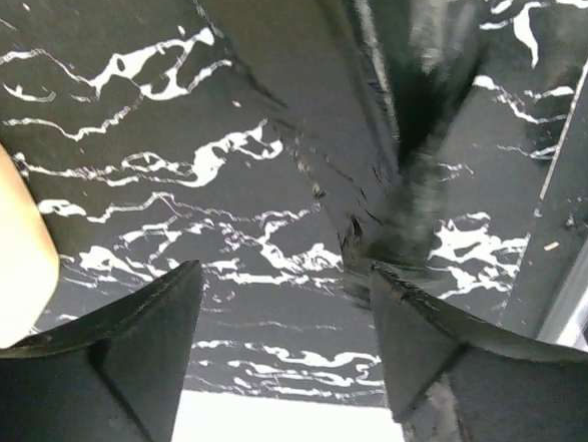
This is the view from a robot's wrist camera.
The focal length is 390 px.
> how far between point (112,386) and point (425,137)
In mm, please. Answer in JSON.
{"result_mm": 162}
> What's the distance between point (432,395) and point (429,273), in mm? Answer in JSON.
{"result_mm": 175}
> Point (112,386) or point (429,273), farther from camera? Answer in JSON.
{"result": "point (429,273)"}
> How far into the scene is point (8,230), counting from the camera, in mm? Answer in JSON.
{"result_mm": 231}
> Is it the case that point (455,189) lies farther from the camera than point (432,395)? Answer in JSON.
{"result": true}
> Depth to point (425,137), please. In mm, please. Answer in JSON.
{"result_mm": 184}
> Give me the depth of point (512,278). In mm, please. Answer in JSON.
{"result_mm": 245}
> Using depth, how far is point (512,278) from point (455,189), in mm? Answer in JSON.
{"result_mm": 84}
